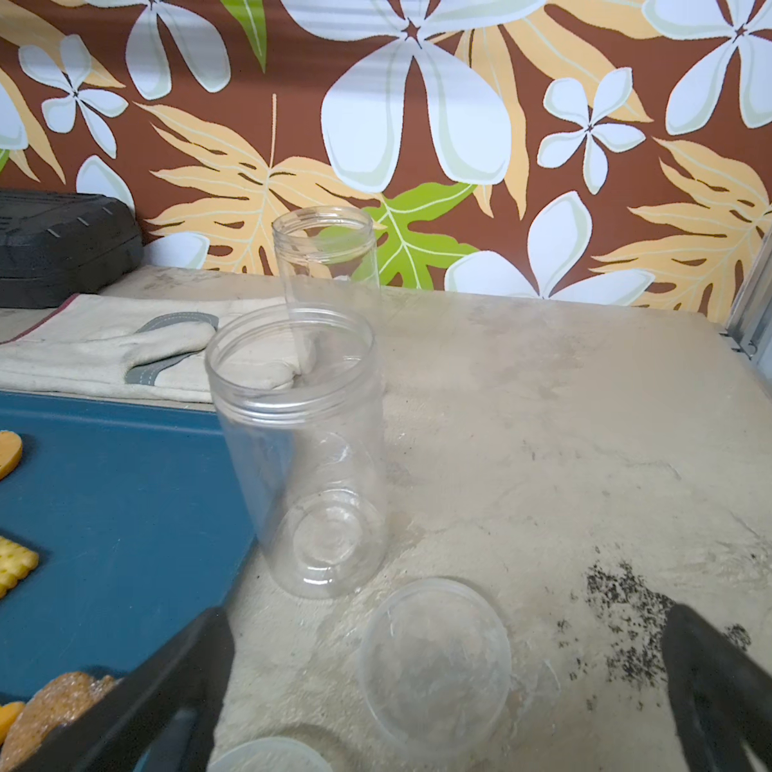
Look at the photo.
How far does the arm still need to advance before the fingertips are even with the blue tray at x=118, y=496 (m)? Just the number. 0.131
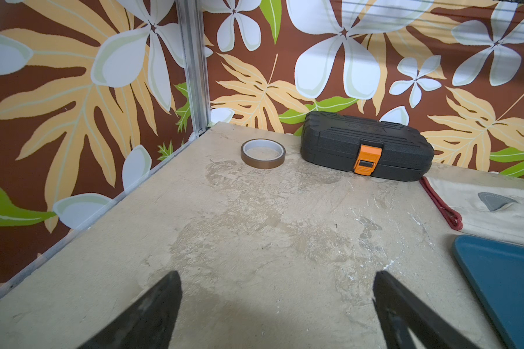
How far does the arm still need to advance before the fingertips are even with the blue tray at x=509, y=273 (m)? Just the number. 0.098
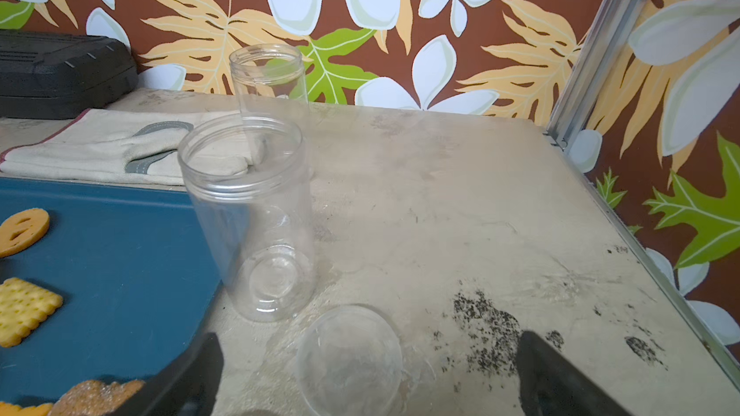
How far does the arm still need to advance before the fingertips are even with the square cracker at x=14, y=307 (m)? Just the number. 0.072
